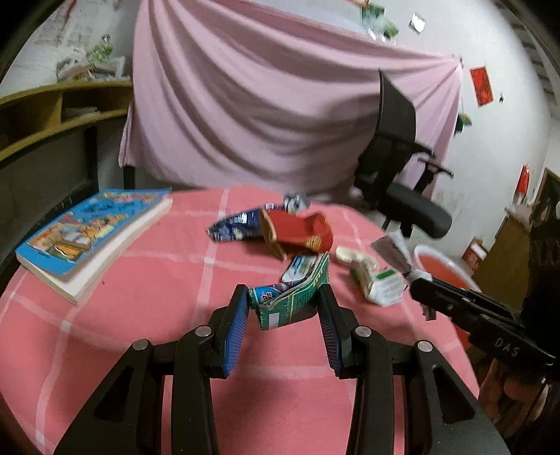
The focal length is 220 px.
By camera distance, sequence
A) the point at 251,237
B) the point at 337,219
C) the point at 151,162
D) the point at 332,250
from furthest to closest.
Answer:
the point at 151,162 → the point at 337,219 → the point at 332,250 → the point at 251,237

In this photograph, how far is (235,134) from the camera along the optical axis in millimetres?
859

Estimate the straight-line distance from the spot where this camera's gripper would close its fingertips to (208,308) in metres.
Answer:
0.060

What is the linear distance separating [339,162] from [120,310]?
107.7cm

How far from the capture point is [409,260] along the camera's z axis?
150 mm

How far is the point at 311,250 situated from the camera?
23.0cm

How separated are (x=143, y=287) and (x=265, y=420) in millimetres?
134

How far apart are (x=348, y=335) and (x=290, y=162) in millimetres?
993

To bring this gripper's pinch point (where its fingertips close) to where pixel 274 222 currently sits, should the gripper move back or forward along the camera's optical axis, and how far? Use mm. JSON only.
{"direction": "forward", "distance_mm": 83}

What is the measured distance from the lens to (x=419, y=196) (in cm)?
85.5

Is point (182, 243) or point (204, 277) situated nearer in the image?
point (204, 277)

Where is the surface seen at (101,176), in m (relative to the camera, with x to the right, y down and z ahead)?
(-1.042, -0.348, 0.886)

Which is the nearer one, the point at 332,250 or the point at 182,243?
the point at 182,243

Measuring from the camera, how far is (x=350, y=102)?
854 mm

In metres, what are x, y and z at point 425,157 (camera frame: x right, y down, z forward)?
(0.889, -0.484, 1.040)

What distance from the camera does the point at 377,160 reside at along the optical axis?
73.0cm

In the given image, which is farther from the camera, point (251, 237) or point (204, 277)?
point (251, 237)

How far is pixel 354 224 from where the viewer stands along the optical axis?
354 mm

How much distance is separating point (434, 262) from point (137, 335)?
0.575 meters

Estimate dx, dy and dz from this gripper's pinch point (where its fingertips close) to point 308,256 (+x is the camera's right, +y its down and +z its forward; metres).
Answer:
(0.030, -0.012, 0.106)

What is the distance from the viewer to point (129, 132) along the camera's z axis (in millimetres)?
699

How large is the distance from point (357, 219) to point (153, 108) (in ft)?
3.014

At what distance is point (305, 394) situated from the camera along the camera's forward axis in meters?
0.110

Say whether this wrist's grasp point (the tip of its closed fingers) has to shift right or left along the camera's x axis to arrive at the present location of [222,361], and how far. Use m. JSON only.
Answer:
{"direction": "left", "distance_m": 0.021}

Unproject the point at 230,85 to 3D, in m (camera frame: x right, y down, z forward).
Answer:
(-0.212, -0.634, 0.727)

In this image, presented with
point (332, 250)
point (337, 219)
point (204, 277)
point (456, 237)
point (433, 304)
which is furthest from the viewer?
point (456, 237)

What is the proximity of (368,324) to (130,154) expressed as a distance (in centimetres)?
109.3
